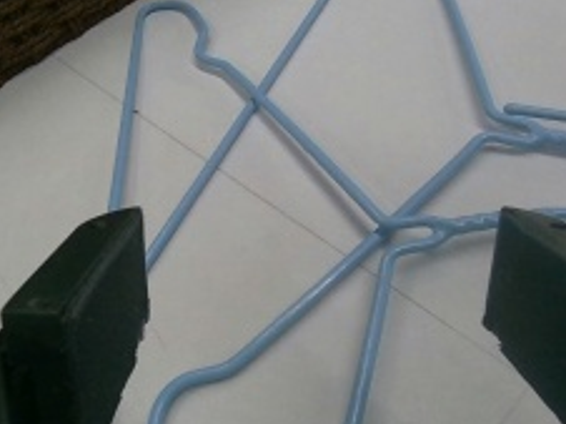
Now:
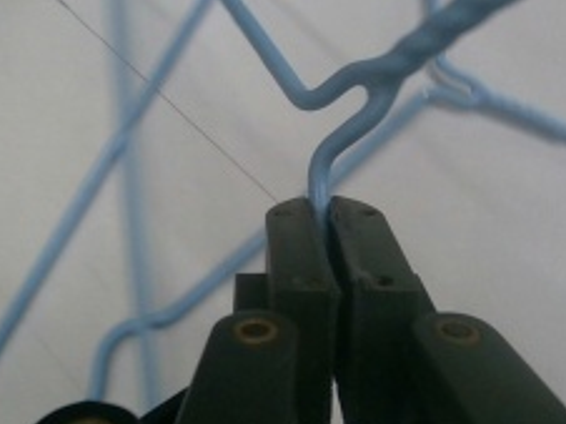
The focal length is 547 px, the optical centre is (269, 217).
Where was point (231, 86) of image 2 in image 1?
[287, 157]
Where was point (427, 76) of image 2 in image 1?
[480, 127]
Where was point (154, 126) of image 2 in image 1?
[214, 197]
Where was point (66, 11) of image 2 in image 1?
[138, 117]
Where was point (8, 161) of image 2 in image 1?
hidden
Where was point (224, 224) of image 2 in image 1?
[285, 276]
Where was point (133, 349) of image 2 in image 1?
[191, 407]
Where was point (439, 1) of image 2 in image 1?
[481, 67]
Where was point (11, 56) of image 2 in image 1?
[89, 156]
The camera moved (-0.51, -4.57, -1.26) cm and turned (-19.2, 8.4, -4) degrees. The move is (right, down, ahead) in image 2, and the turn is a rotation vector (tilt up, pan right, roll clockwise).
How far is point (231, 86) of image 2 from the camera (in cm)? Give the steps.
Match in image 1: (287, 157)
Lens distortion: small
Without the rotation = (287, 157) rotated by (19.2, -8.4, 4) degrees = (215, -46)
Shift in y = -46 - 86 = -132 px
Pixels from centre = -46 - 217 = -263 px
Depth = (focal length × move down - pixels from centre × move ahead) / shift = (547 × (-4.57) - (-263) × (-1.26)) / (-132) = (-2499.79 - 331.38) / (-132) = -2831.17 / (-132) = 21.4 cm
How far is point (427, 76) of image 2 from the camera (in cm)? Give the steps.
Match in image 1: (480, 127)
Lens distortion: small
Without the rotation = (480, 127) rotated by (19.2, -8.4, 4) degrees = (423, -57)
Shift in y = -57 - 76 = -133 px
Pixels from centre = -57 - 217 = -274 px
Depth = (focal length × move down - pixels from centre × move ahead) / shift = (547 × (-4.57) - (-274) × (-1.26)) / (-133) = (-2499.79 - 345.24) / (-133) = -2845.03 / (-133) = 21.4 cm
